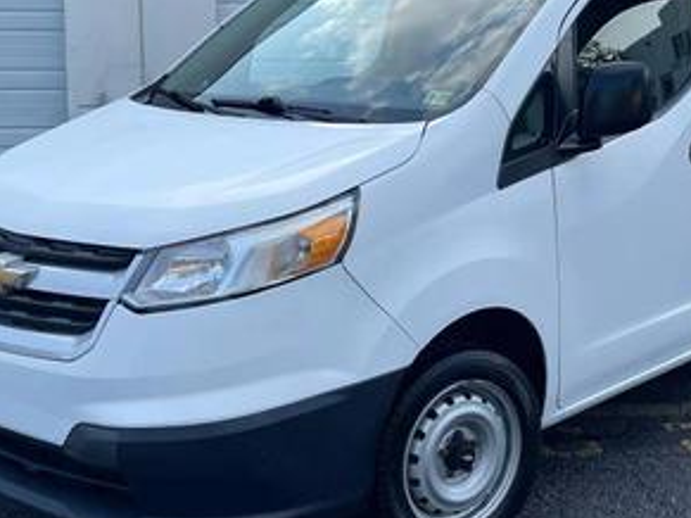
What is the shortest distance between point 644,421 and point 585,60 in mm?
1694

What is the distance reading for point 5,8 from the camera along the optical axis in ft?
40.6

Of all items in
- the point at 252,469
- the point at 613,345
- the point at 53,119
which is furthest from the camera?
the point at 53,119

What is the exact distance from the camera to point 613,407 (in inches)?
200

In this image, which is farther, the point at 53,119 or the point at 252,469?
the point at 53,119

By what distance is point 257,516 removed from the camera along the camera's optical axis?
3185mm

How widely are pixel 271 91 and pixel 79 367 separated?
53.6 inches

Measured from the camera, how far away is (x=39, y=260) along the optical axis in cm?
331

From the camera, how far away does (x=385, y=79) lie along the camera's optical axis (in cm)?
389

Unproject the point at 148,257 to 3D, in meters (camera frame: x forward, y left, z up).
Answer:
(3.11, 0.51, 0.01)

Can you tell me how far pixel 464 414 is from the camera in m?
3.63

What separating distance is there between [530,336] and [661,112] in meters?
1.03

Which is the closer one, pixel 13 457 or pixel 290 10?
pixel 13 457

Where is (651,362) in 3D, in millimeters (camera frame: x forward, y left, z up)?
(4326, -1117, -376)

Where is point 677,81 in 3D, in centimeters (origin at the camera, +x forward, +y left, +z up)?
(430, -123, 65)

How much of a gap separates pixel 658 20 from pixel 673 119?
0.40 m

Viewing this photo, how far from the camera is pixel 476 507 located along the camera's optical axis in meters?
3.77

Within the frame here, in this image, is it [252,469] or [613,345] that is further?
[613,345]

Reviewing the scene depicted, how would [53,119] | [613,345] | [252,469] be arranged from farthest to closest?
1. [53,119]
2. [613,345]
3. [252,469]

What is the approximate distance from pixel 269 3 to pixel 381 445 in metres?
2.15

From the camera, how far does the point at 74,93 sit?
40.7ft

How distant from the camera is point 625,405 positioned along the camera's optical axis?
5117 millimetres

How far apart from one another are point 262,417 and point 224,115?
4.14 ft
